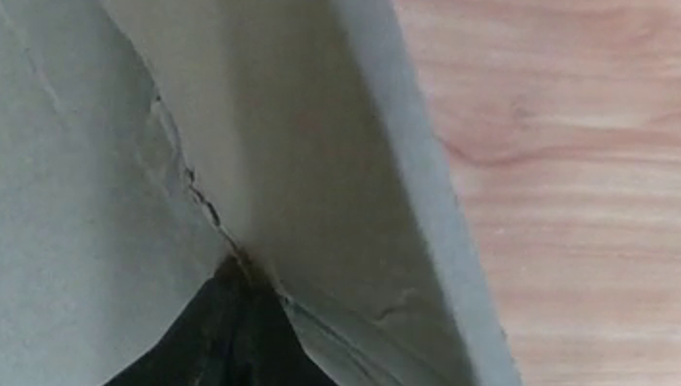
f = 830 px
Operator: How far off is the point at <577, 238> from whoever took this picture?
Robot: Estimated at 169 mm.
Operator: Guess how far the point at <45, 381> is from the lens.
Robot: 146 mm, roughly.
Operator: Report the depth value at the point at <635, 361>.
Robot: Maybe 191 mm.
Operator: Give me the depth of the point at <97, 62>.
Robot: About 126 mm.
Operator: Tell me how far into the scene the point at <103, 240> sits, measured from the camera.
Robot: I'd say 139 mm.
Operator: Can you tell if the point at <234, 269> is more than 70 mm away from the camera? Return a boolean.
Robot: True
Operator: Would you say the point at <429, 93> lies more than 60 mm from where the camera is? Return a boolean.
Robot: True
